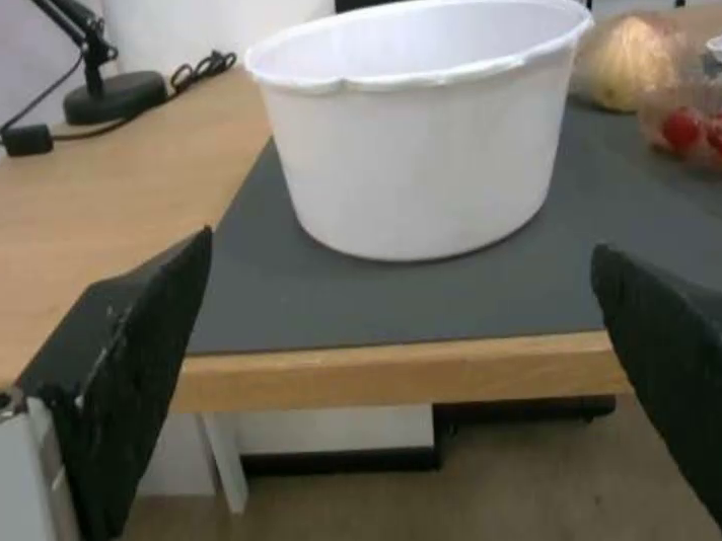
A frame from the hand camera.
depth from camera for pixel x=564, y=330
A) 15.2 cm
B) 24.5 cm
B
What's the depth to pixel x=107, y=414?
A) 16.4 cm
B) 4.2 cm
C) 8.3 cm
C
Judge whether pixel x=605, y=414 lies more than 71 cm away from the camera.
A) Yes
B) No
A
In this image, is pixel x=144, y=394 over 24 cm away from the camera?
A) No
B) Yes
A
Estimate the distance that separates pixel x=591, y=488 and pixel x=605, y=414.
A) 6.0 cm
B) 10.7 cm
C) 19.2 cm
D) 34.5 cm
C
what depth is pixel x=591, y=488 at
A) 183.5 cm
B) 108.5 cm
B
